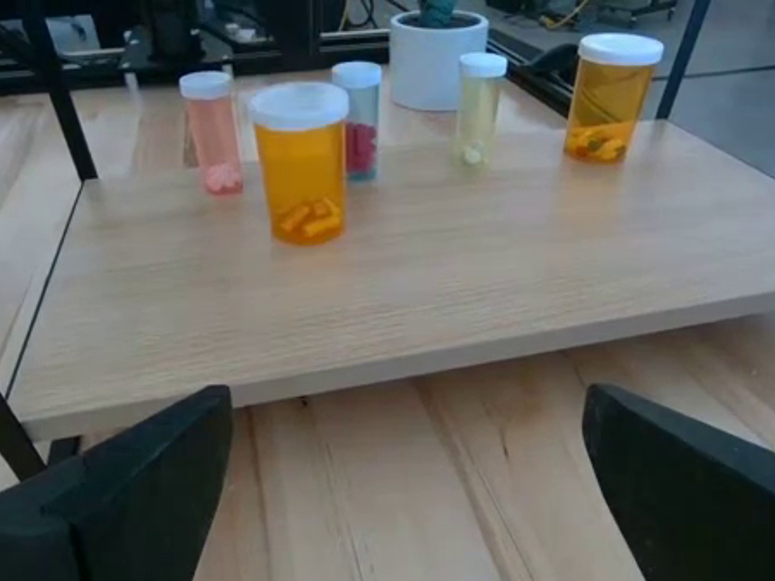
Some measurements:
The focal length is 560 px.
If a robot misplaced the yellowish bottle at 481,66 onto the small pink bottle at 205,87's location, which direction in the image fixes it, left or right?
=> right
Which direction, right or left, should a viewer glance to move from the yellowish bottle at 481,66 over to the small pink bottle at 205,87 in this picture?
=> left
